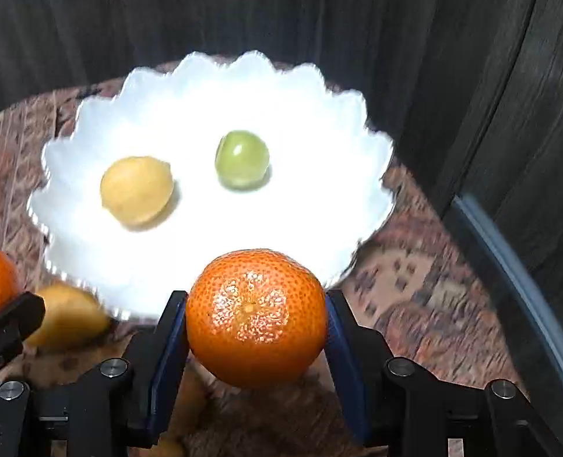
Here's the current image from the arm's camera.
Prompt: Could you estimate how much farther the point at x=185, y=105 is from the camera than the point at x=338, y=328? Measure in inches.
Response: 9.7

Prompt: Based on this photo, what's the distance between the point at x=70, y=29 and the point at x=185, y=105? Measure in inches.
Response: 11.3

Prompt: How far is the point at x=417, y=389 from the point at x=64, y=400? Measure in inches.
Response: 3.1

Prompt: Looking from the camera, how much further away is the point at x=236, y=154 than the point at x=13, y=333? Measure in inches.
Response: 7.0

Prompt: Work out which of the point at x=417, y=389 and the point at x=70, y=29 is closer to the camera.
Response: point at x=417, y=389

